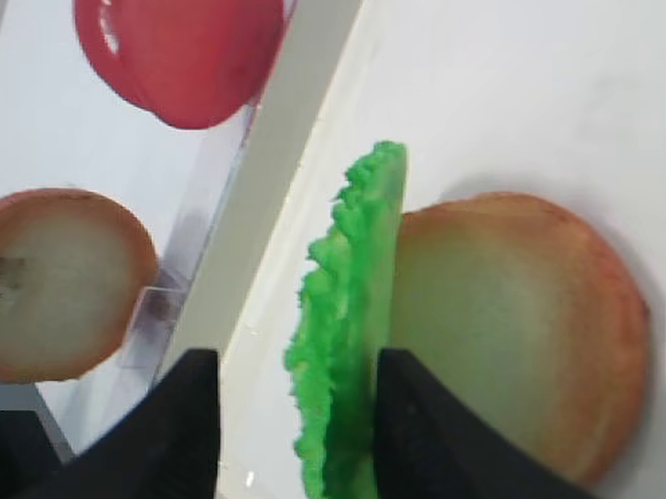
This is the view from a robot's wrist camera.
Question: Of the two, pixel <206, 208> and pixel <426, 258>, which is closest to the camera?
Answer: pixel <426, 258>

Question: Straight-line distance, pixel <435, 487> to pixel <426, 258>? (Unit: metres) Number only.
Answer: 0.12

Question: Depth-wise, which is further back, pixel <435, 487> or pixel <191, 149>?
Answer: pixel <191, 149>

Question: Let me know the depth of pixel <643, 75>. (Unit: metres) Number only.
Answer: 0.18

Question: Can you tell if pixel <232, 65> is more than 0.2 metres away from the camera? Return a boolean.
Answer: true

